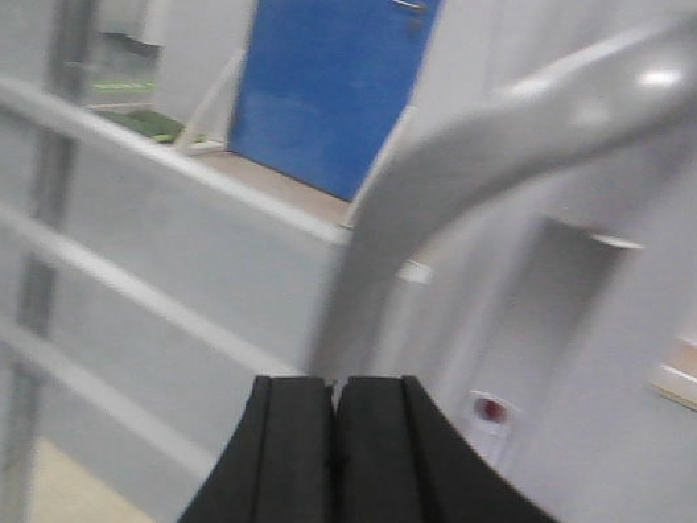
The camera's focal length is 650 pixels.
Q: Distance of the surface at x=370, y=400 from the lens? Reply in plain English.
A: Looking through the camera, the surface at x=370, y=400 is about 11.0 cm away.
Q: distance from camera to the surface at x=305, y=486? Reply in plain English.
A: By my estimate, the surface at x=305, y=486 is 9.0 cm from the camera.
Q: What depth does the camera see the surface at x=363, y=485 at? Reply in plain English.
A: The surface at x=363, y=485 sits 9.1 cm from the camera.
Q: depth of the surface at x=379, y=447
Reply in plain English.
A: In this image, the depth of the surface at x=379, y=447 is roughly 9.9 cm.
